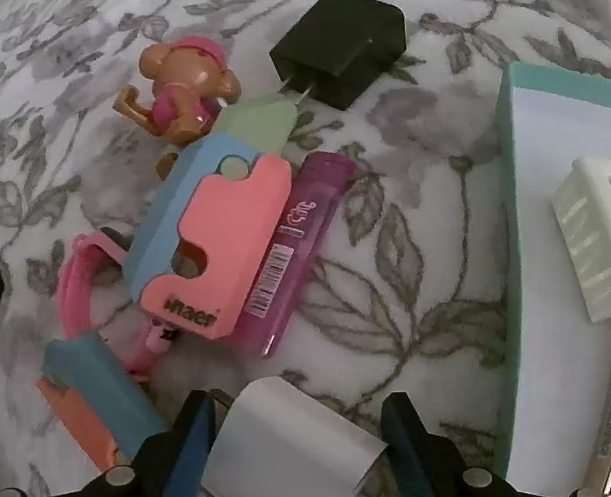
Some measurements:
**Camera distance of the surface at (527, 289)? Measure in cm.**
I'd say 12.1 centimeters.

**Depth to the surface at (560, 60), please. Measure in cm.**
About 15.9 centimeters from the camera.

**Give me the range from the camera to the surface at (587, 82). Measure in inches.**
4.7 inches or so.

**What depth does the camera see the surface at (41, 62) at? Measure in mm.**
I'd estimate 234 millimeters.

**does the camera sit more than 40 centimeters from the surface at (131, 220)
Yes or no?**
No.

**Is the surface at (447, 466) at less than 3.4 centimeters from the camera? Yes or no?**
No.

